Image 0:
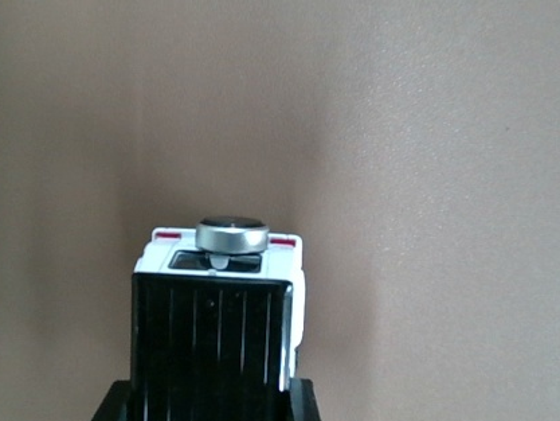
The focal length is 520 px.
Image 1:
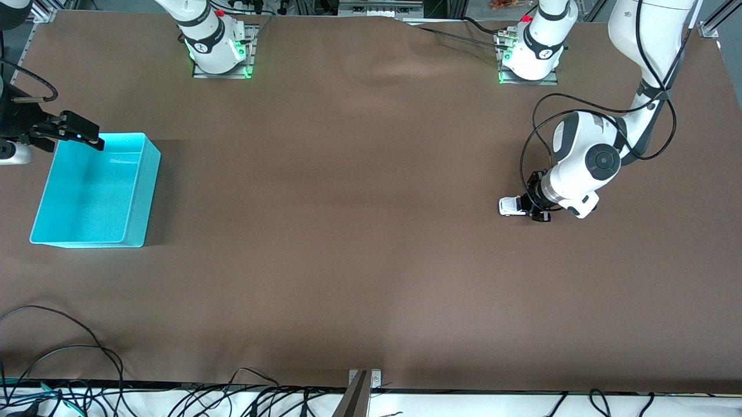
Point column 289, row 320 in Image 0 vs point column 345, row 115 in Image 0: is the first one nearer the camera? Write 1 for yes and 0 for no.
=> 1
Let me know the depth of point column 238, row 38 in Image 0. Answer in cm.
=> 16.9
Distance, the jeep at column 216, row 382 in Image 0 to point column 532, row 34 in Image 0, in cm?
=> 14.1
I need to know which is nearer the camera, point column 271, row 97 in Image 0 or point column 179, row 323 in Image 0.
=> point column 179, row 323 in Image 0
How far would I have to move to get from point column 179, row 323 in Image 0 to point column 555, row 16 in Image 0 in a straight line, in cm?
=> 14.6
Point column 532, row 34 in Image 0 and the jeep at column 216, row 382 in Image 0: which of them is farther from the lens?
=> point column 532, row 34 in Image 0
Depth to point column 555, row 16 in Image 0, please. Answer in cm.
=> 16.6
